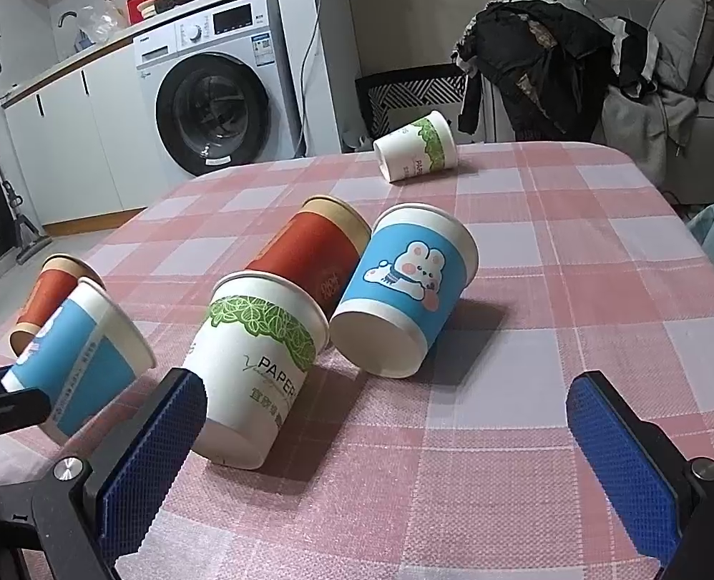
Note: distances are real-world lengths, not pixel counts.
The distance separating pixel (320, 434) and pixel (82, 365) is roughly 139 mm.
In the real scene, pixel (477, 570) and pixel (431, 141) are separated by 518 mm, point to point.
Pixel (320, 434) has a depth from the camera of 220 mm.
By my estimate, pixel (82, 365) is 210 mm from the camera.
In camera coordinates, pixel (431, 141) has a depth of 555 mm.
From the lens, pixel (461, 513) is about 167 mm away.
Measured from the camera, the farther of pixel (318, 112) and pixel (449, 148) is pixel (318, 112).
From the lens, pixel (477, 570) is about 142 mm away.
